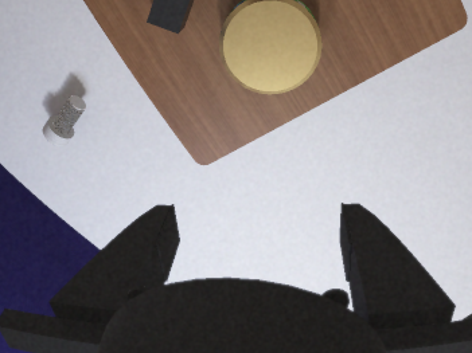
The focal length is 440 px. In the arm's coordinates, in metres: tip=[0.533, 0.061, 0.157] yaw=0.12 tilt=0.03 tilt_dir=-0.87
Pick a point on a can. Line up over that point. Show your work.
Can: at (270, 43)
Going straight down, the gripper lands at: (271, 34)
Offset right in the image ≈ -0.001 m
Offset up in the image ≈ -0.008 m
Image right, in the arm's axes = (cos(yaw), sin(yaw)) = (cos(0.12), sin(0.12)) = (0.993, 0.120)
Image up, in the arm's axes = (-sin(yaw), cos(yaw)) = (-0.120, 0.993)
Move = offset right × image right + offset up × image up = -0.001 × (0.993, 0.120) + (-0.008) × (-0.120, 0.993) = (0.000, -0.008) m
New position = tip + move = (0.533, 0.061) + (0.000, -0.008) = (0.533, 0.053) m
Length of the move = √(0.000² + (-0.008)²) = 0.008 m
Lined up to begin with (within 0.02 m)? 0.008 < 0.02, so yes
